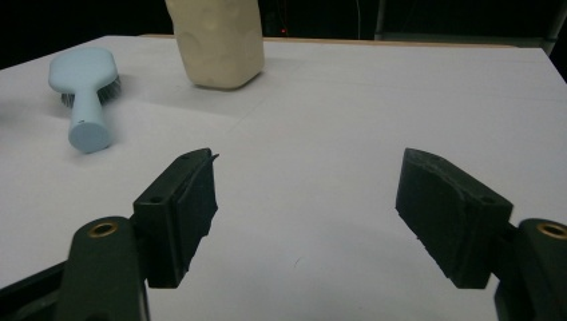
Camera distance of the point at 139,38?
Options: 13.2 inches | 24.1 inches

24.1 inches

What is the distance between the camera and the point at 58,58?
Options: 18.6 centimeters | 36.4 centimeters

36.4 centimeters

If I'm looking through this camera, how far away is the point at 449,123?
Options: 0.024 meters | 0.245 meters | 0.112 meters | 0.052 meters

0.245 meters

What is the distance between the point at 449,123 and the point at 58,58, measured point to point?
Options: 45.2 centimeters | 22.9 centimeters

45.2 centimeters

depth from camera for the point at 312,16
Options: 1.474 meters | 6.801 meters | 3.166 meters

1.474 meters

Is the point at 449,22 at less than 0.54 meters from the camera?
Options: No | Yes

No

